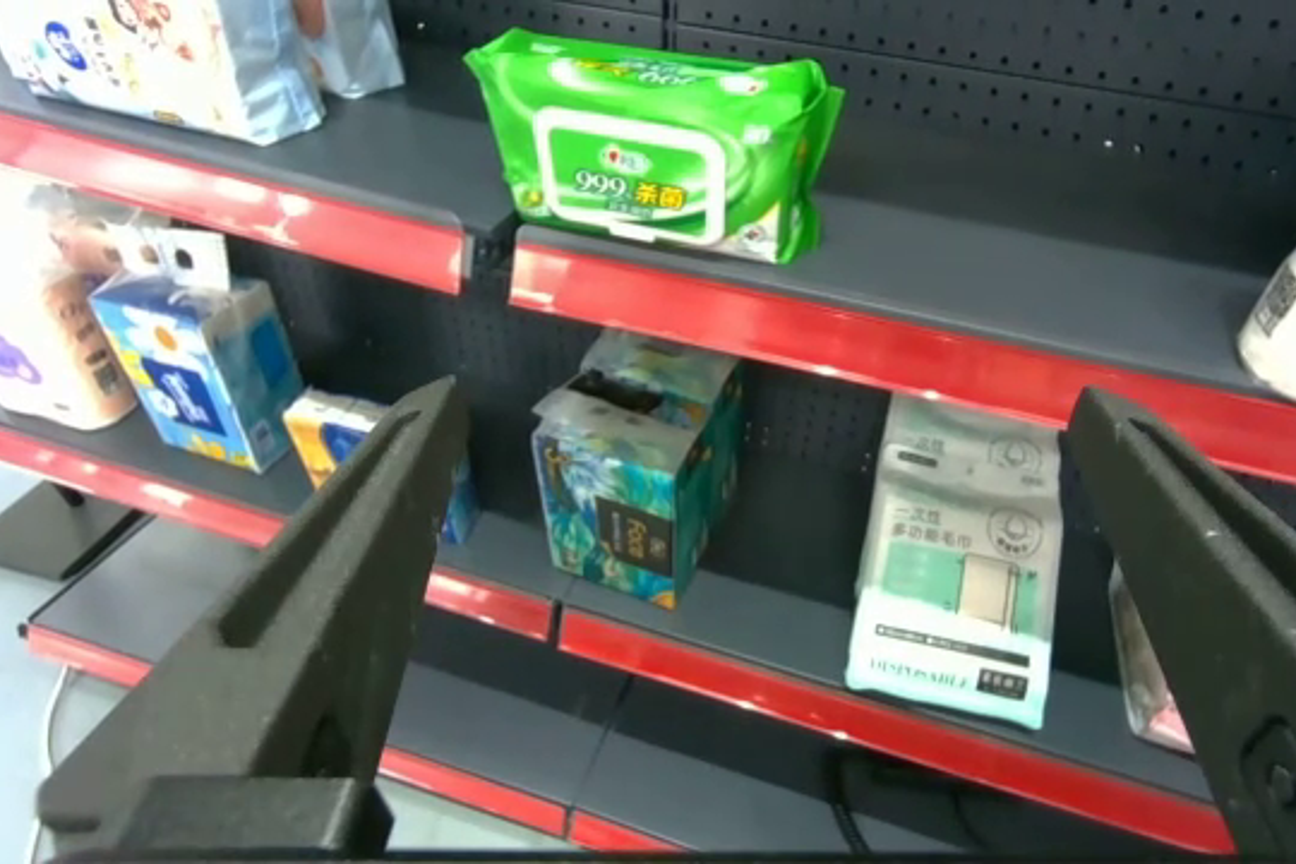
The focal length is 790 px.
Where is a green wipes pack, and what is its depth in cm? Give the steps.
Position in the image: (663, 145)
Edges: (495, 129), (819, 164)
Apparent size = √((819 - 495)² + (164 - 129)²) = 326 px
True size ≈ 18.7 cm
Depth = focal length × true size / apparent size = 790 × 18.7 / 326 = 45.3 cm
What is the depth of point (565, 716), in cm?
99.6
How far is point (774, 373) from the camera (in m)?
0.835
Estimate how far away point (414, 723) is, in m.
0.969
